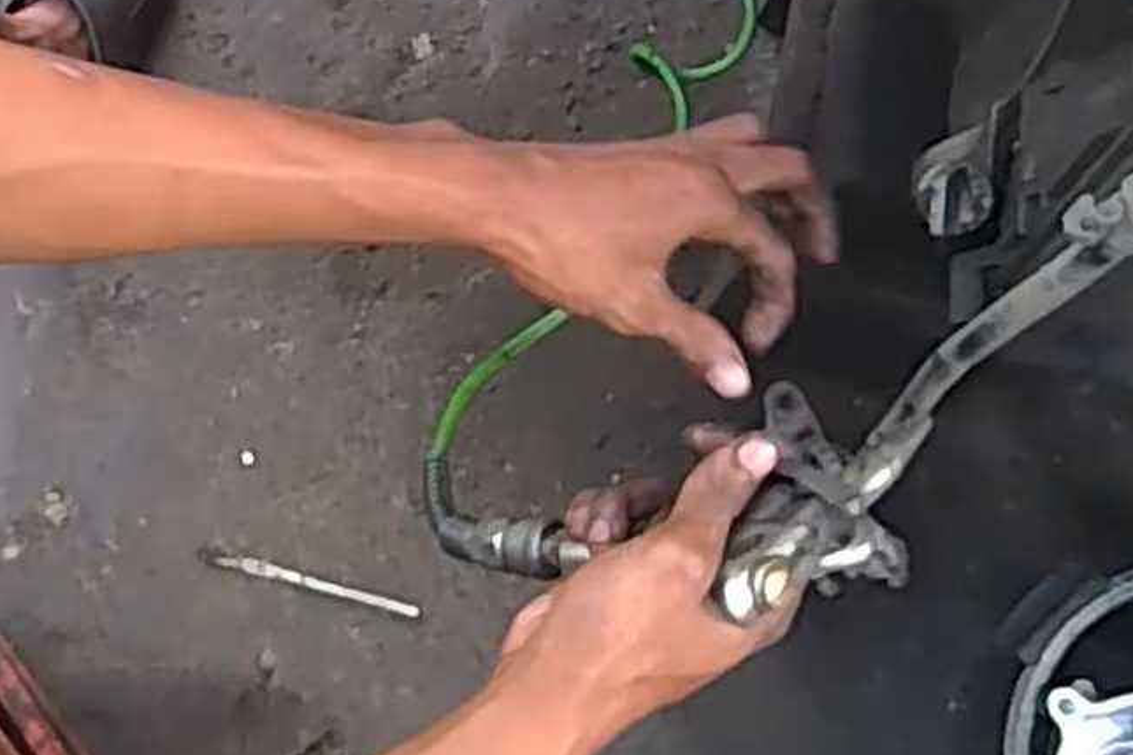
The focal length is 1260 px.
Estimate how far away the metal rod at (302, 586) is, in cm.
81.4
